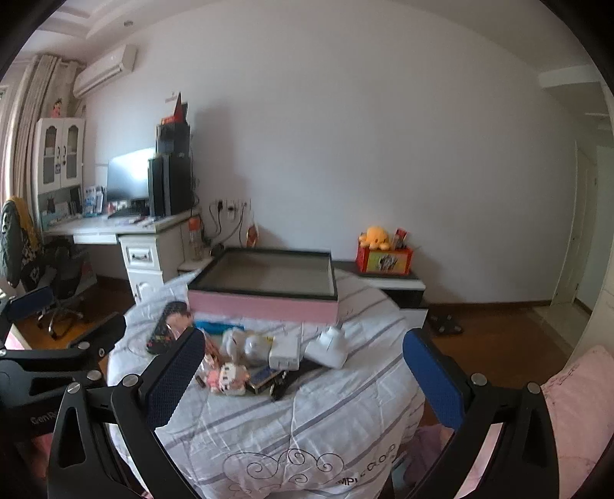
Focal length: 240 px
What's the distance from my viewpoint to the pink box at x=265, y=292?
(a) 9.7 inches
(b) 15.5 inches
(b) 15.5 inches
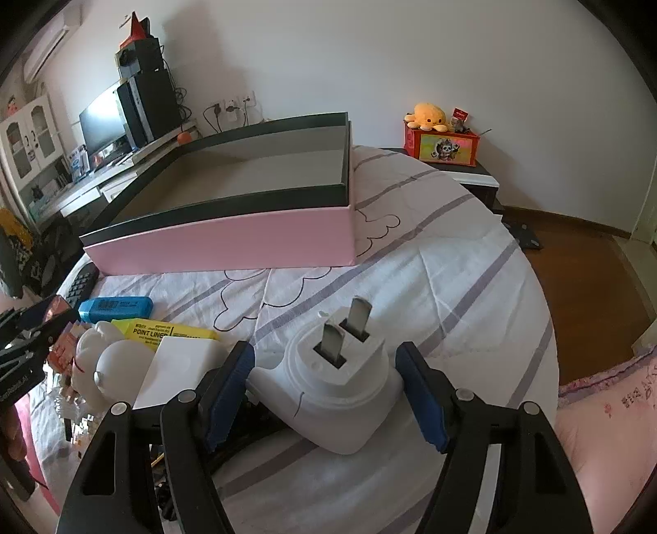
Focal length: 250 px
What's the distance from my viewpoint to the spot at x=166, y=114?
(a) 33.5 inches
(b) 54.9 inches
(a) 33.5 inches
